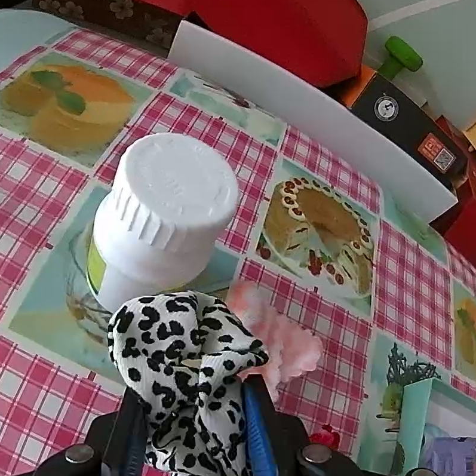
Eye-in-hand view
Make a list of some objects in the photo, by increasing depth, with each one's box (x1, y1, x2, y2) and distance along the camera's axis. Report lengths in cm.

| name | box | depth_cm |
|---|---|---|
| white plastic bottle | [87, 133, 238, 311] | 12.8 |
| green handled object | [377, 36, 423, 80] | 43.1 |

